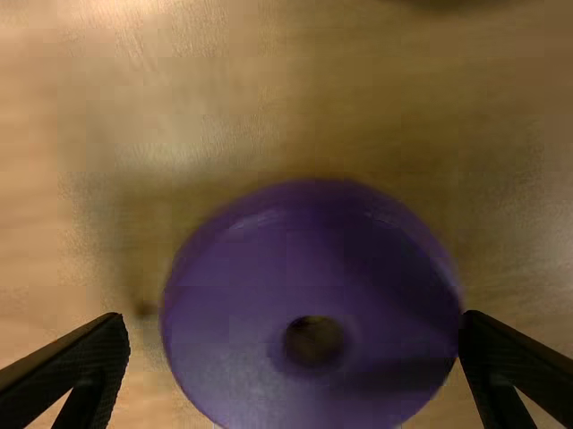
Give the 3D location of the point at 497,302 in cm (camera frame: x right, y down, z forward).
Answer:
(6.2, 2.7, 10.4)

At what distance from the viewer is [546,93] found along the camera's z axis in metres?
0.08

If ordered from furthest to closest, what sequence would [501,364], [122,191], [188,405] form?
[188,405] → [122,191] → [501,364]

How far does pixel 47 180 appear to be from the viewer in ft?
0.29

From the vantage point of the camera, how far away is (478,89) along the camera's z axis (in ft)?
0.27

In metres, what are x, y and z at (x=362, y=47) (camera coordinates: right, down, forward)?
(0.016, -0.037, 0.079)

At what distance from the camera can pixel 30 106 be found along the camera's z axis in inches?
3.21

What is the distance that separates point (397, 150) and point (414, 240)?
0.082ft

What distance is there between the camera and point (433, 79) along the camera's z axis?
3.22 inches

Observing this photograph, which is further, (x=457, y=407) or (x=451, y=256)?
(x=457, y=407)

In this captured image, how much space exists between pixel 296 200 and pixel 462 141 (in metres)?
0.05

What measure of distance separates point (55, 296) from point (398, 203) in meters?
0.10

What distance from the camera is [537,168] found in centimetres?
9.0

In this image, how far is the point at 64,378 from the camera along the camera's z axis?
0.207ft

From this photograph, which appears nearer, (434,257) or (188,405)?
(434,257)

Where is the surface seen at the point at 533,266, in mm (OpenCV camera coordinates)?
(70, 16, 100)

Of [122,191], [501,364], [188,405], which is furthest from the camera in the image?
[188,405]

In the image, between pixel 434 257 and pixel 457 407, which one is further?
pixel 457 407

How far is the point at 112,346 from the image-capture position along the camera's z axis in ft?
0.25

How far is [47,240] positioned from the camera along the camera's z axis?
93 mm

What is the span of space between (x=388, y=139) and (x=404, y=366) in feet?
0.18

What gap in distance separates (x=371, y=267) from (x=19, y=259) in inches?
3.70
